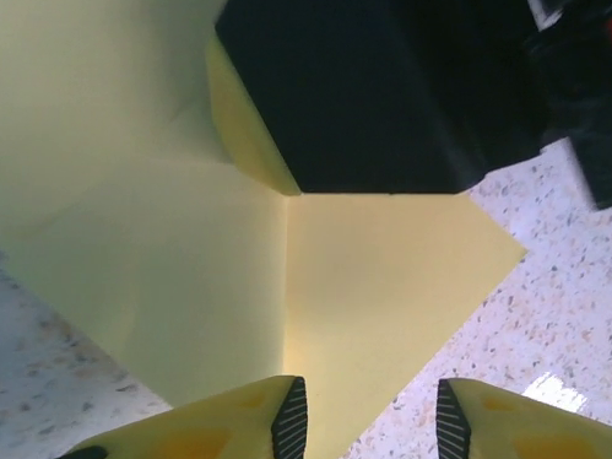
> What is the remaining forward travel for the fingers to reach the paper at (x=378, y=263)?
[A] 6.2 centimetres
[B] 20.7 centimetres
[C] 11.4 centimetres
A
